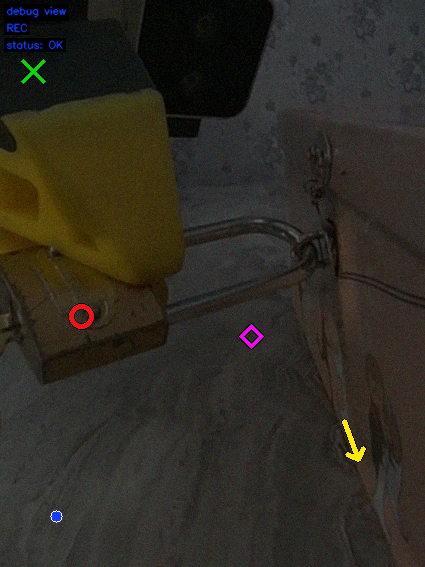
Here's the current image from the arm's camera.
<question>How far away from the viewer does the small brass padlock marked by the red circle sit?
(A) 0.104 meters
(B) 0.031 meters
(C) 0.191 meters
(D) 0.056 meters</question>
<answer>(A) 0.104 meters</answer>
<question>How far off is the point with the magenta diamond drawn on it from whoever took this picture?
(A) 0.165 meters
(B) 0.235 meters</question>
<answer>(B) 0.235 meters</answer>
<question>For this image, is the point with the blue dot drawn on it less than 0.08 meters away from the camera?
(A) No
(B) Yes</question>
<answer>(A) No</answer>
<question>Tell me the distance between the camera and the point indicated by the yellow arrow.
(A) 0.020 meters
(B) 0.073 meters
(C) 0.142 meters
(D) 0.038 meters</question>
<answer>(C) 0.142 meters</answer>
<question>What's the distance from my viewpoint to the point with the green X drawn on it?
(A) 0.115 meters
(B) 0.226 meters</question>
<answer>(A) 0.115 meters</answer>
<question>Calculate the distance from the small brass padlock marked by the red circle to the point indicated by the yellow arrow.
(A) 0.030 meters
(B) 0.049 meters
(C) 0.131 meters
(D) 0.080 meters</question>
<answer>(D) 0.080 meters</answer>
